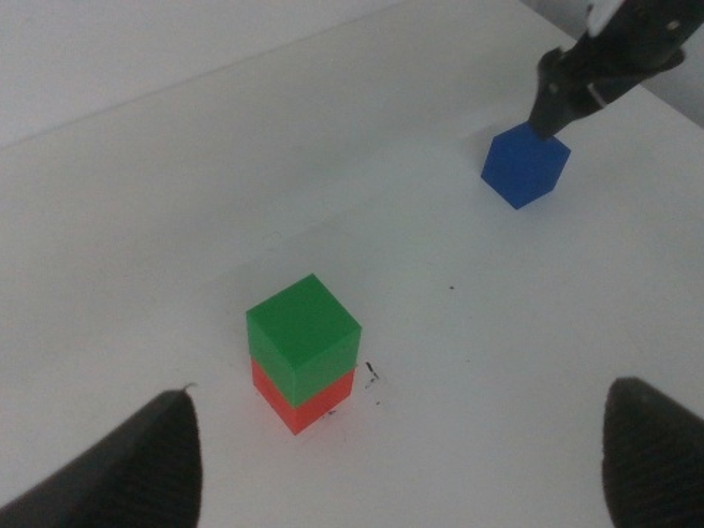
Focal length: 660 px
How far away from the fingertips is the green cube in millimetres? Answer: 288 millimetres
